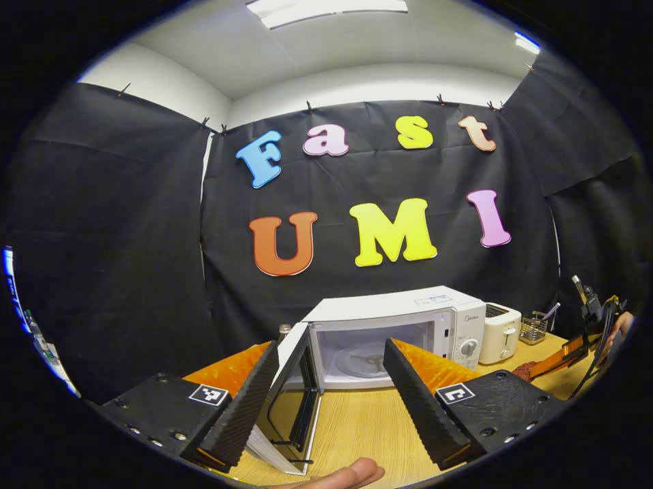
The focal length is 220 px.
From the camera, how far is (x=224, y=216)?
0.925 m

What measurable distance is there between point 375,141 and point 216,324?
124.1 centimetres

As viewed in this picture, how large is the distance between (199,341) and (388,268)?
0.889 m

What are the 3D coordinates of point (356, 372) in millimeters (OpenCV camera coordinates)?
(73, 369, 459)

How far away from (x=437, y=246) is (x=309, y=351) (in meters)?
0.671

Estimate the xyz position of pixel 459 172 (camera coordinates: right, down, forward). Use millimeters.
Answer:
(604, -377, 811)

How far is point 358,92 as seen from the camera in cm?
106.5

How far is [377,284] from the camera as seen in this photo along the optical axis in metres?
0.822

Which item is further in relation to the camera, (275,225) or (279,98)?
(279,98)

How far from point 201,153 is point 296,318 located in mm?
1035

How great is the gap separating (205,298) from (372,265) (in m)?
0.745

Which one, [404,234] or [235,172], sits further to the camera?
[235,172]

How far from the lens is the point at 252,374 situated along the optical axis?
88 millimetres

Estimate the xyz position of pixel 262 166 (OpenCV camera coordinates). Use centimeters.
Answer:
(-31.7, -43.6, 98.1)

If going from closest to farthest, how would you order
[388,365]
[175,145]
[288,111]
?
[388,365]
[175,145]
[288,111]

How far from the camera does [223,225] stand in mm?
917

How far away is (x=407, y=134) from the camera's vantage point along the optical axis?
2.986 ft

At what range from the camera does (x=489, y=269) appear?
712 mm

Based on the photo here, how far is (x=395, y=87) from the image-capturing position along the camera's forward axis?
1.006 metres

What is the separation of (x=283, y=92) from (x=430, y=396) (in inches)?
83.02

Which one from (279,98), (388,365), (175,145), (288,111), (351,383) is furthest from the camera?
(279,98)

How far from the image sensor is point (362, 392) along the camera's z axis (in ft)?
1.353

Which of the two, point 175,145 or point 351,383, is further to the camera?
point 175,145
